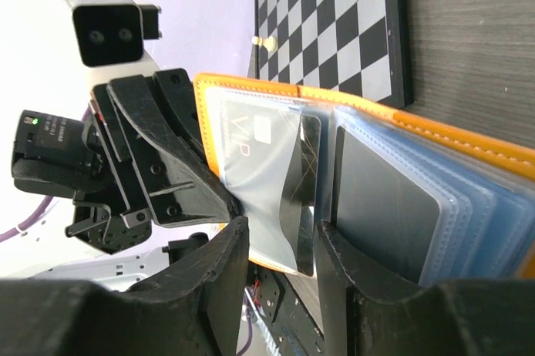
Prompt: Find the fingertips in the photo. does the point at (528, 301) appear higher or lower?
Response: Lower.

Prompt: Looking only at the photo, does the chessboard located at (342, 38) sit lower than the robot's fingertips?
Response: No.

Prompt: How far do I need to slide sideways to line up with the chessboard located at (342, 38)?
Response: Right: 5.8 centimeters.

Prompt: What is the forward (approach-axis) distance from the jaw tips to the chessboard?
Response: 25.1 centimeters.

